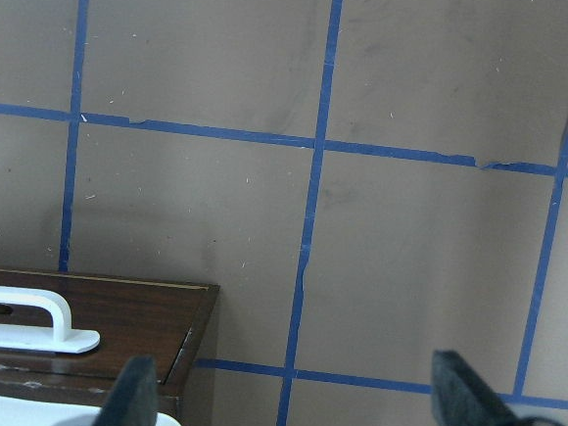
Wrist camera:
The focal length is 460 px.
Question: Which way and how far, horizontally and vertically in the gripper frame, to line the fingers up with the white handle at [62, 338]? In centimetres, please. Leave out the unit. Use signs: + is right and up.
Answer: (-14.5, -5.2)

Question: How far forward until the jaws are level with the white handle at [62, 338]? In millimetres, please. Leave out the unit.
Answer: 141

